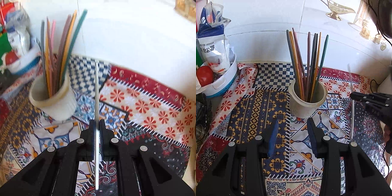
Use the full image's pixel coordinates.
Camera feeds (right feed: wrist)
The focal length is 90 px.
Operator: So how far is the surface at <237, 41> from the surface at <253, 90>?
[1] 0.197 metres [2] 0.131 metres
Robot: [1] 0.197 metres
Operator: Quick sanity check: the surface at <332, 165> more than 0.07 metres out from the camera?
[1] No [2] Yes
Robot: [1] No
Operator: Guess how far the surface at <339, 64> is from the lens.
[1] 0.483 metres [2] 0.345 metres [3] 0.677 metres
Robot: [2] 0.345 metres
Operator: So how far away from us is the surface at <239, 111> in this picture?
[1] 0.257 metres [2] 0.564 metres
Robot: [1] 0.257 metres
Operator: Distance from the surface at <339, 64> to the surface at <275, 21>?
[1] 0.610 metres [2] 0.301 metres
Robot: [2] 0.301 metres
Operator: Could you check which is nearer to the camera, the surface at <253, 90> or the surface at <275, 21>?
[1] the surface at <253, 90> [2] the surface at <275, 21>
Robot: [2] the surface at <275, 21>
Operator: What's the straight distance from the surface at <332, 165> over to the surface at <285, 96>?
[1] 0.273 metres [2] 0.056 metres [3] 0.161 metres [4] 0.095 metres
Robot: [1] 0.273 metres
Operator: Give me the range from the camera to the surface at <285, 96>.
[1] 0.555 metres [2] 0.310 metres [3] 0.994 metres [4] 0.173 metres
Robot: [2] 0.310 metres
